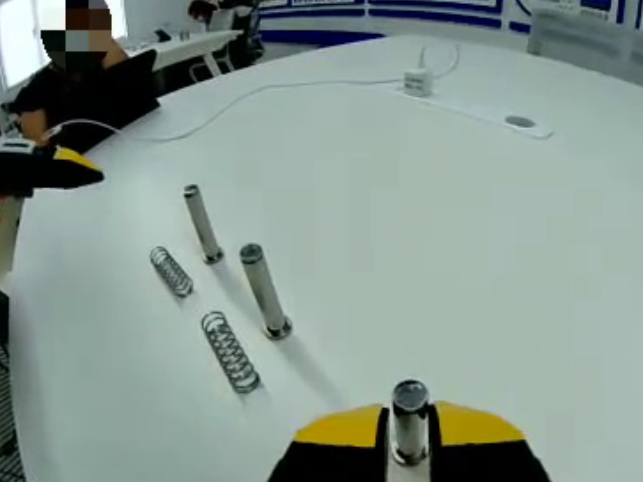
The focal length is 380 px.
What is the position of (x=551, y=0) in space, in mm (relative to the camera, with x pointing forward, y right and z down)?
(1455, 1187, -1355)

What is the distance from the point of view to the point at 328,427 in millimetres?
93

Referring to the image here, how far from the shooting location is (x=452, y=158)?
0.347 m

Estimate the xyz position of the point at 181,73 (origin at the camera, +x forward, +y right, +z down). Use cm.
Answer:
(214.4, -96.4, -104.7)

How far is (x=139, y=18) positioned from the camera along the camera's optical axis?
3.422 m

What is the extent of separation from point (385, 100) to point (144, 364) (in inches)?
18.36

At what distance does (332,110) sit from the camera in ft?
1.626

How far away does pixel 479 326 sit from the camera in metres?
0.189

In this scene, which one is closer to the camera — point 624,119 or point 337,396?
point 337,396

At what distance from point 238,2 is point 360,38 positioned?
1.116 metres

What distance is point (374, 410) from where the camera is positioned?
0.104 meters

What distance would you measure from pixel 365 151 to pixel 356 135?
1.73 inches

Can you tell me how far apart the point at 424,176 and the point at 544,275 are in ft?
0.495

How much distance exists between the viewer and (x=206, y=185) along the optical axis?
0.367m

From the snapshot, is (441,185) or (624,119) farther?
(624,119)

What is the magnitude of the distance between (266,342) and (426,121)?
0.347 meters

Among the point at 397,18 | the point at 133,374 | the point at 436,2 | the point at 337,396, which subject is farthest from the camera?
the point at 397,18

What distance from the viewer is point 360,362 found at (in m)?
0.186

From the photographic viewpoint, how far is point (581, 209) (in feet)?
0.838

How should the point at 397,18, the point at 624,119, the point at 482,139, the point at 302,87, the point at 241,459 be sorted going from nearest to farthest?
1. the point at 241,459
2. the point at 482,139
3. the point at 624,119
4. the point at 302,87
5. the point at 397,18

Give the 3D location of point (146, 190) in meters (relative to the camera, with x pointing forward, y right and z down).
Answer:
(0.382, -0.198, -0.053)

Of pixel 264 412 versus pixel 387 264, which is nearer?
pixel 264 412

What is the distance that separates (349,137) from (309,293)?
238 millimetres
